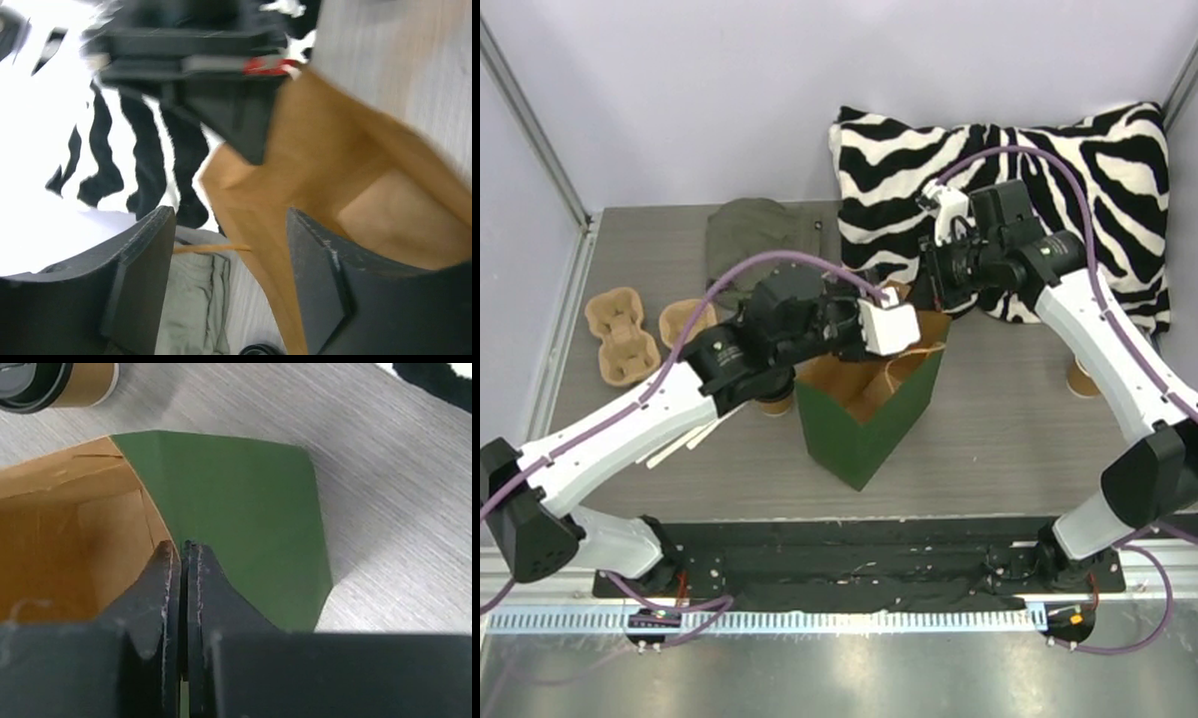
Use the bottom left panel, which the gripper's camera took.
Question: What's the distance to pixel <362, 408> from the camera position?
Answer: Looks like 35.4 centimetres.

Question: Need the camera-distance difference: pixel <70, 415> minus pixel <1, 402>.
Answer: The gap is 8.6 centimetres.

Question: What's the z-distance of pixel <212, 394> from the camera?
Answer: Roughly 38.4 centimetres.

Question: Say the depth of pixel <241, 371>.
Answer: Roughly 37.4 centimetres from the viewpoint.

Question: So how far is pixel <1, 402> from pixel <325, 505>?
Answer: Looks like 25.2 centimetres.

